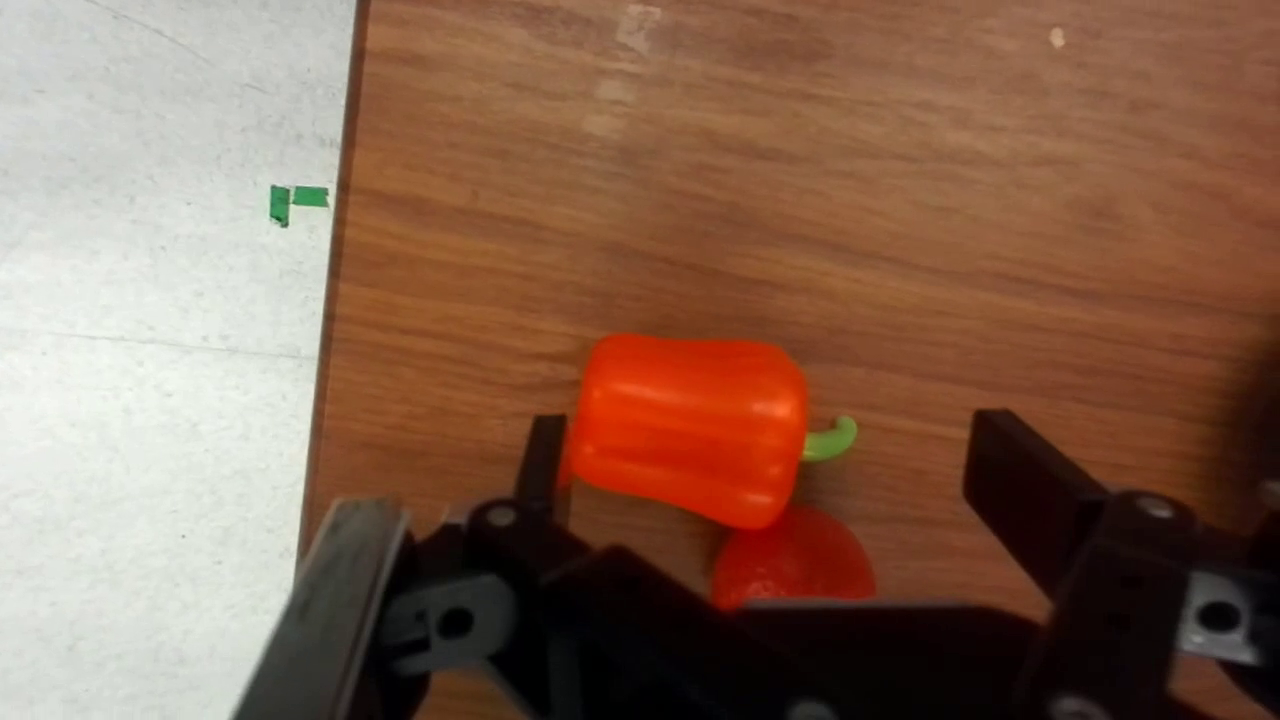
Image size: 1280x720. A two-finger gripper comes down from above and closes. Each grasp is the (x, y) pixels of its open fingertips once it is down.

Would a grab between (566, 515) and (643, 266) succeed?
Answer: Yes

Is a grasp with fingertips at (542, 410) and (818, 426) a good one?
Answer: Yes

